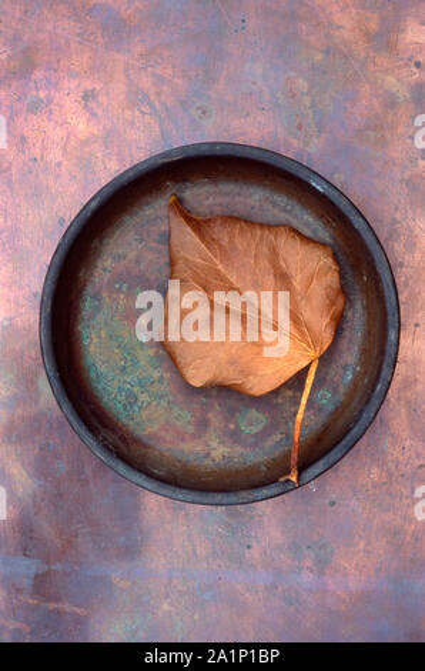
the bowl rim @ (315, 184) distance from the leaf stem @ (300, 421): 10.6 centimeters
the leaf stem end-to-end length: 5.3 centimeters
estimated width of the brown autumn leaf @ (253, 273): 8.3 centimeters
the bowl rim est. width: 15.6 centimeters
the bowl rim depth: 38.9 centimeters
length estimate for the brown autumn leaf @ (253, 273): 13.6 centimeters
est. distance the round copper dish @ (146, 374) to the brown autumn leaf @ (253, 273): 7.4 centimeters
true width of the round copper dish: 16.5 centimeters
